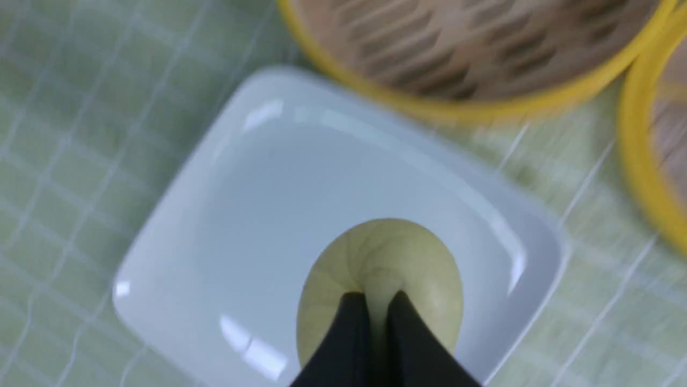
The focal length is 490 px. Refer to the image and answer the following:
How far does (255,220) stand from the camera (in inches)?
14.38

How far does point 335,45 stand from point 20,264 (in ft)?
1.081

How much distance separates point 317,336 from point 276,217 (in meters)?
0.246

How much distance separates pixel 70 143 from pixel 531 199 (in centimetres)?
37.9

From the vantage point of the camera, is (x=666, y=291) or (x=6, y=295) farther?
(x=6, y=295)

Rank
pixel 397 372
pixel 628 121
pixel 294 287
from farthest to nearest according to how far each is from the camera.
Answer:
pixel 294 287 → pixel 628 121 → pixel 397 372

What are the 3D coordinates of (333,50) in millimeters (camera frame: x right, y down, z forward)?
(-14, -100, 322)

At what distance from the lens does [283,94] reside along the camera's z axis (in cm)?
36.0

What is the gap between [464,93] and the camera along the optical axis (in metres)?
0.315

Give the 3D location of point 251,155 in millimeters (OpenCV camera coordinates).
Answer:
(-76, -35, 365)

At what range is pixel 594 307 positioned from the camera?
31.8 cm

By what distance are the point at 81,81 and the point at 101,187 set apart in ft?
0.323

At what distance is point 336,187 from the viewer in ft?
1.152

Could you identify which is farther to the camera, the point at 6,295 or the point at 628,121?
the point at 6,295

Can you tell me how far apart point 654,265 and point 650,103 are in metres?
0.102

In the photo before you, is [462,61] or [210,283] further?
[210,283]

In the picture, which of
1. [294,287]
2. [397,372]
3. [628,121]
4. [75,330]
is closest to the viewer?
[397,372]

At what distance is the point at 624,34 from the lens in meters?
0.280

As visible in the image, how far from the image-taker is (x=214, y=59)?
40.3cm

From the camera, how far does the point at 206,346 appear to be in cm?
36.6

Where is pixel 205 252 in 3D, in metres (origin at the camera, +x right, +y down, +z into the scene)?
(-0.113, 0.038, 0.371)

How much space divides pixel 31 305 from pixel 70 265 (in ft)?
0.164

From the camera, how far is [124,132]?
0.412 meters
